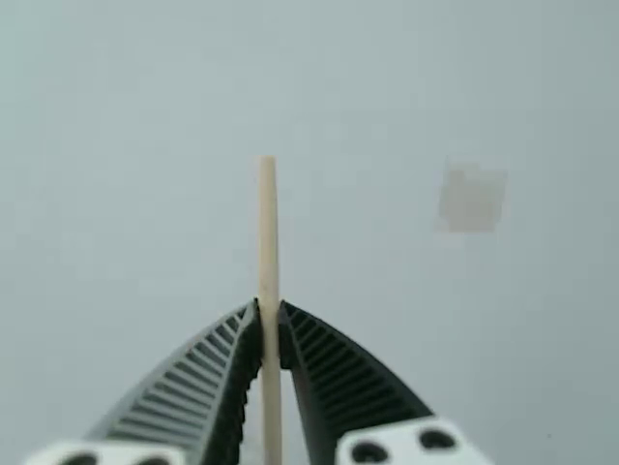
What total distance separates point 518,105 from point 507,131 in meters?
0.022

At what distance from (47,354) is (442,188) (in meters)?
0.350

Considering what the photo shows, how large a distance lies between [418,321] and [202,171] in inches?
8.72

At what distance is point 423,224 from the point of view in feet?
1.202

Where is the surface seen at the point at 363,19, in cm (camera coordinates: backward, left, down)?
(-33.5, -4.1, -16.4)

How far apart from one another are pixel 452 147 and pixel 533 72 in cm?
8.6

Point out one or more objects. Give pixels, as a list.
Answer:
- wooden chopstick [267,232]

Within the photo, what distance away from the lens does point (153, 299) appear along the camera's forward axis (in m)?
0.357

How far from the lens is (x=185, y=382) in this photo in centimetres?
8.7

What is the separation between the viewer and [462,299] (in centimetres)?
38.0

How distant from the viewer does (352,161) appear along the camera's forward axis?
355mm

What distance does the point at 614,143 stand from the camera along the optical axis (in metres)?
0.365

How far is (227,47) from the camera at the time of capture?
33.5 cm

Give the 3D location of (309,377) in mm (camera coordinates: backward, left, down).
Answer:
(-90, 0, 29)

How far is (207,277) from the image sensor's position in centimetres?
35.8
